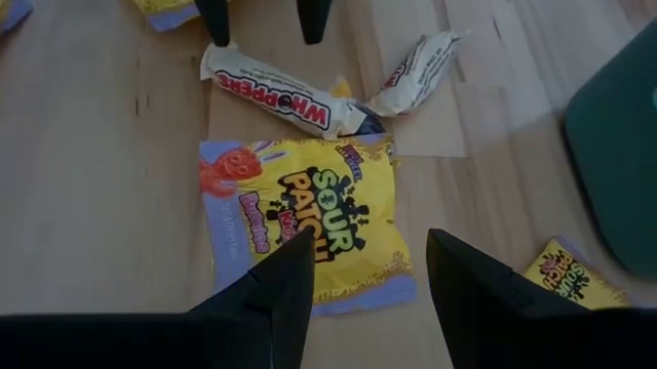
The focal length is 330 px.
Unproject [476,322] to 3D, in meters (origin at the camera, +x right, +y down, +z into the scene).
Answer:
(0.032, 0.029, 0.072)

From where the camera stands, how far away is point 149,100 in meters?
0.152

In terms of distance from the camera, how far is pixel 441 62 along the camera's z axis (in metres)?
0.186

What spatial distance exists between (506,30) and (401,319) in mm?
209

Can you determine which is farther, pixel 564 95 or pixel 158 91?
pixel 564 95

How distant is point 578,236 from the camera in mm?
179

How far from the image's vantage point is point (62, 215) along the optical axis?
127 millimetres

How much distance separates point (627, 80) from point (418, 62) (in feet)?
0.330

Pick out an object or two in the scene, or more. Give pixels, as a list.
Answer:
- yellow Sour Patch packet [307,221]

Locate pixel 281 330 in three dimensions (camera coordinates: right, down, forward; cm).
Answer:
(-1.0, 2.9, 6.7)

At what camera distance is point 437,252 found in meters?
0.091

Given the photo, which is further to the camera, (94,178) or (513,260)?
(513,260)

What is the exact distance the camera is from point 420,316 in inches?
5.67

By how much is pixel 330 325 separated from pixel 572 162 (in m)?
0.173

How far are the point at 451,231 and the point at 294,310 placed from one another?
0.110m

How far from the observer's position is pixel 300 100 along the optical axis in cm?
14.7

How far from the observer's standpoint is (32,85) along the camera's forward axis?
0.143 meters

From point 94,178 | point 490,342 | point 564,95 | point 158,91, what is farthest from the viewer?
point 564,95
